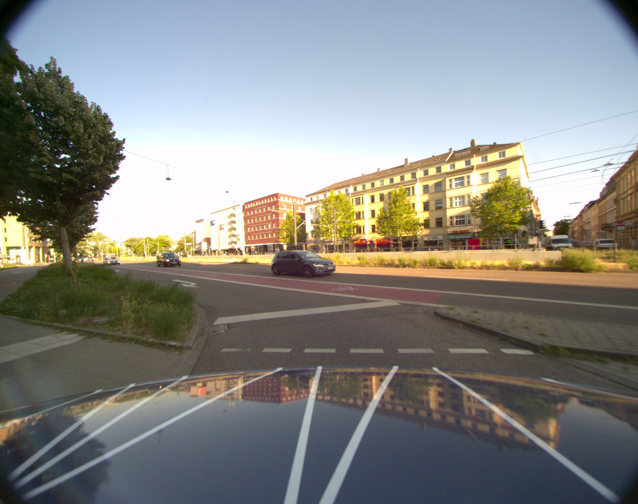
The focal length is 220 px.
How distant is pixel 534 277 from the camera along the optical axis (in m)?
9.26

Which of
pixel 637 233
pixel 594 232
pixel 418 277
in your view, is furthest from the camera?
pixel 594 232

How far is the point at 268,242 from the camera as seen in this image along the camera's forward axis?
7825 cm

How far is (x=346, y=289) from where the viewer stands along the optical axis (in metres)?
8.73

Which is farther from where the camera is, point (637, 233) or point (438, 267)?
point (637, 233)

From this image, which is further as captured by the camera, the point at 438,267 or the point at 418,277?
the point at 438,267

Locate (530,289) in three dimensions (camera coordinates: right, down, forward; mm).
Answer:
(6929, 1146, 7383)

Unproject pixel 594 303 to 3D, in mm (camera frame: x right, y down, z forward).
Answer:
(6745, 1211, 5520)

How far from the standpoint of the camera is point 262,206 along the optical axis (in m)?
79.5

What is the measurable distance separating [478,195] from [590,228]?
2444 inches

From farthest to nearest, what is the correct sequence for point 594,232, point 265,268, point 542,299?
point 594,232, point 265,268, point 542,299

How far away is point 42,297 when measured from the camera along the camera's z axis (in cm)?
694

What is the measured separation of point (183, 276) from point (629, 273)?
2253 cm

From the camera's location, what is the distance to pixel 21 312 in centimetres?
520

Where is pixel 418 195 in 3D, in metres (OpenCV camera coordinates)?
(19.73, -11.78, 44.83)

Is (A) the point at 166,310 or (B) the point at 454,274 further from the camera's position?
(B) the point at 454,274

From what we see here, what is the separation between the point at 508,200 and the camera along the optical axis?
105ft

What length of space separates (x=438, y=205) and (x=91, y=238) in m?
54.1

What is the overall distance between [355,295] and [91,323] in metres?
7.11

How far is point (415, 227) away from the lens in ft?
129

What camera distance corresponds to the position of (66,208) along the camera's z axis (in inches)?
290

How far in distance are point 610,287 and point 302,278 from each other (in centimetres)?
1152

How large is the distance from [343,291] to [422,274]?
5313 mm
